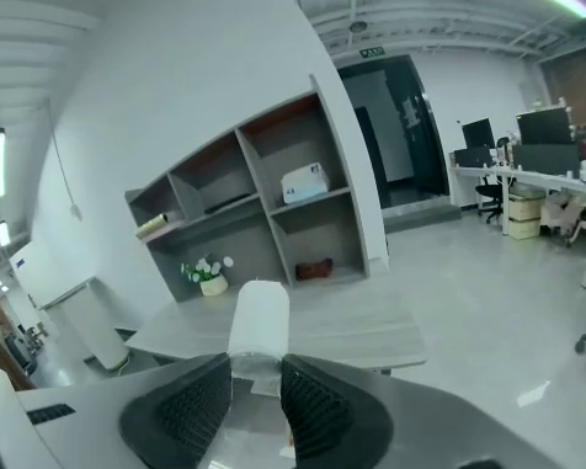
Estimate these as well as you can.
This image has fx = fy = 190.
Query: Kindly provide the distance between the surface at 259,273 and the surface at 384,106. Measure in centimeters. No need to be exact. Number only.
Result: 390
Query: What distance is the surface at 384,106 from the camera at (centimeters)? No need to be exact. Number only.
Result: 307
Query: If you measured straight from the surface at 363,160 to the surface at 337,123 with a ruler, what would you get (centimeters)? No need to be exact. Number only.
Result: 14
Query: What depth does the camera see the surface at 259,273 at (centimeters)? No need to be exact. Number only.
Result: 76
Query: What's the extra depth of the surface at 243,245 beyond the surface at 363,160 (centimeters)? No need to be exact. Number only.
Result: 16
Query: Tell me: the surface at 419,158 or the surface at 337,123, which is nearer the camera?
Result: surface at 337,123
